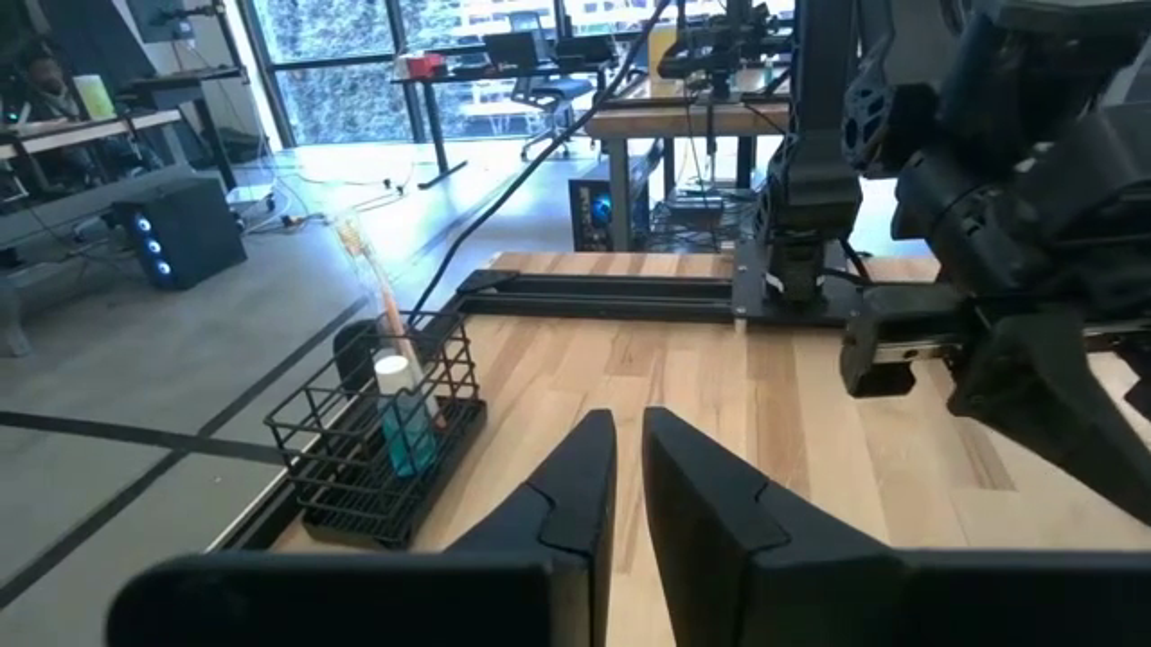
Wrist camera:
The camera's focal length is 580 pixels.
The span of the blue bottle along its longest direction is 3.4 inches.
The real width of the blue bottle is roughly 1.2 inches.
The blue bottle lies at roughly 15.7 inches from the camera.
